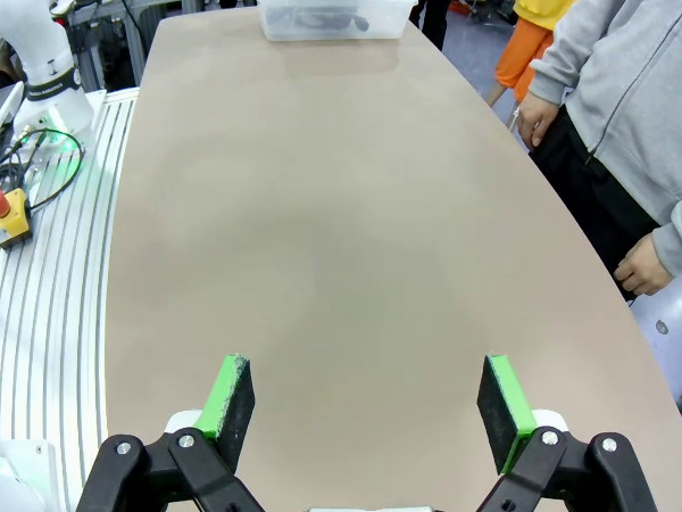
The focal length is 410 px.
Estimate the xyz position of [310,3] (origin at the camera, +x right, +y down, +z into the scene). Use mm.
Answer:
(-59, -471, 663)

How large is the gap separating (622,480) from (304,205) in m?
0.436

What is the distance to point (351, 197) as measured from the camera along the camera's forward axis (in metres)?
0.491

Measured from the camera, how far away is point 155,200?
46.2 centimetres

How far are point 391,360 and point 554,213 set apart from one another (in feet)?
1.072

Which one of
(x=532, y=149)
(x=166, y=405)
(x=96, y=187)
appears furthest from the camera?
(x=532, y=149)

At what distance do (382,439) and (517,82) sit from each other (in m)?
2.036

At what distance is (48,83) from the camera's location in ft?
2.061

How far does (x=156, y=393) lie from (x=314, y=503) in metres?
0.168

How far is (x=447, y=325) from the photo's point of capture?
39.7 cm

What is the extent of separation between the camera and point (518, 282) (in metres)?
0.437

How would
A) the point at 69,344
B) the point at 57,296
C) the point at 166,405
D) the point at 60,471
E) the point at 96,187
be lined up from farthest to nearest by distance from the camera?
the point at 96,187, the point at 57,296, the point at 69,344, the point at 60,471, the point at 166,405

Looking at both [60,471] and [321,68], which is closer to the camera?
[60,471]

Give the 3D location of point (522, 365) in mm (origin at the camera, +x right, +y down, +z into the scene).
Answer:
(183, 110, 375)

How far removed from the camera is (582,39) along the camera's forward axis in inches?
24.44

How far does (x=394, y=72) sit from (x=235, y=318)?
21.43 inches

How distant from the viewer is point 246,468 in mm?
299

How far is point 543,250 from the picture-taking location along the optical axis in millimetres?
471

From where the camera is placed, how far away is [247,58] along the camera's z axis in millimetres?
691

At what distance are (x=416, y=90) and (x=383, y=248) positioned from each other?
36.4cm

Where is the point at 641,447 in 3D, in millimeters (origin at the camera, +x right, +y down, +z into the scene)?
(324, 205, 319)

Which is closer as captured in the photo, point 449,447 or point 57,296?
point 449,447
